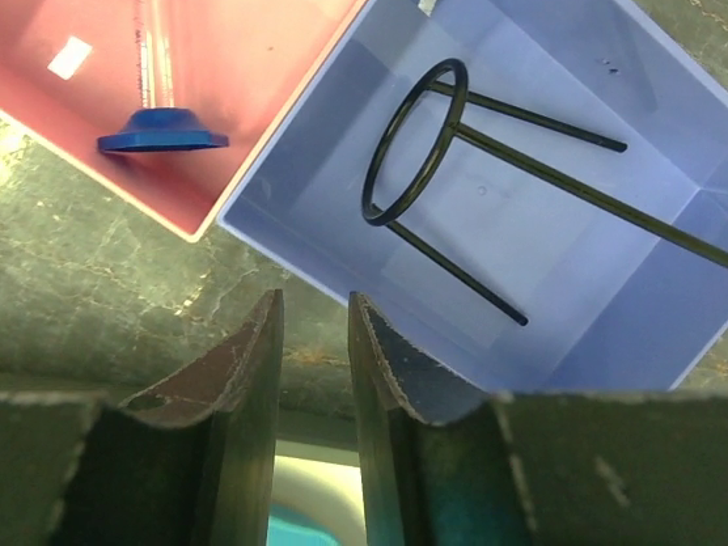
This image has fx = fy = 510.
<question>Straight-line distance, gripper fingertips to the thin rod at <469, 134>? Answer in centimeters. Roughly is fine. Write numbers in words.</question>
<answer>Ten centimetres.</answer>
